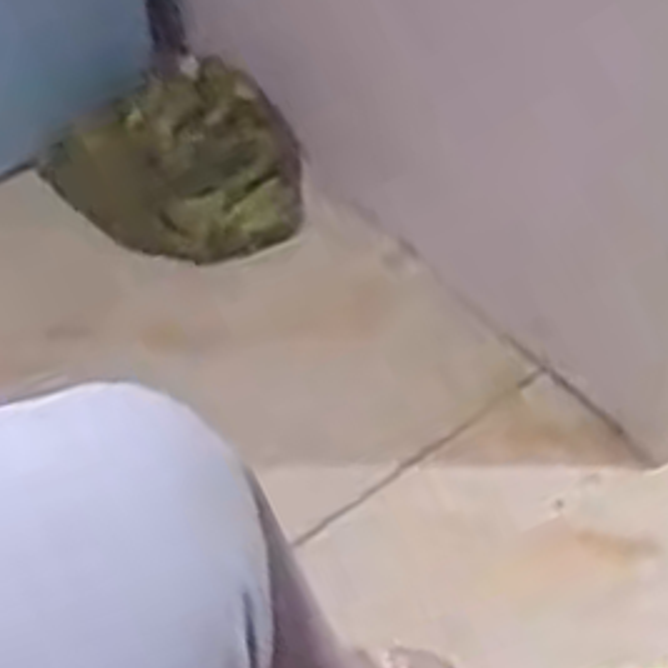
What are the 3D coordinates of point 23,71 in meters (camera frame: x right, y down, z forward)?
(-0.221, -0.187, 1.226)

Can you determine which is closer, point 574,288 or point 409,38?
point 409,38

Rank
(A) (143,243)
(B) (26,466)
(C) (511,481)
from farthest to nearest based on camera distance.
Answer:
(A) (143,243) > (C) (511,481) > (B) (26,466)

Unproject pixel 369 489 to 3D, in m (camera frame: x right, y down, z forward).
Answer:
(0.022, 0.096, 1.076)

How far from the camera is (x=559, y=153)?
54.16 inches

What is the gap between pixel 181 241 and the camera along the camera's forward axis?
1.183 metres

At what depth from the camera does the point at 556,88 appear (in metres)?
1.344

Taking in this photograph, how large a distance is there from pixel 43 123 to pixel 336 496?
38.7 centimetres

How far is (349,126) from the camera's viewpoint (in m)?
1.344

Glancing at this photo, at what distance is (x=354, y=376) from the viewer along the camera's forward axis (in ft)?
3.717

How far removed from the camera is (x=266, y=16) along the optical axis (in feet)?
4.118

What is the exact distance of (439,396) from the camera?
1.116 m

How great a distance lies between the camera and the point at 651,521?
1066 millimetres

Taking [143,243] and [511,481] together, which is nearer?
[511,481]

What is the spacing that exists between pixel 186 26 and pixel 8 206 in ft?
0.618

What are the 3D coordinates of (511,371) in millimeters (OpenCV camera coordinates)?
(115, 24, 1127)

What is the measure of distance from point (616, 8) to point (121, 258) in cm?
42.7

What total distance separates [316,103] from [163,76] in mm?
125

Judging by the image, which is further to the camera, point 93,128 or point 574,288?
point 574,288

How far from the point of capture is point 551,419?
43.26 inches

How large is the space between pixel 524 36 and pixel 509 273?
0.211m

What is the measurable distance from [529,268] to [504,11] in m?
0.232

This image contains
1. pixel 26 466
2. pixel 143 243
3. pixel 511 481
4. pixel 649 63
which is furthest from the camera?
pixel 649 63
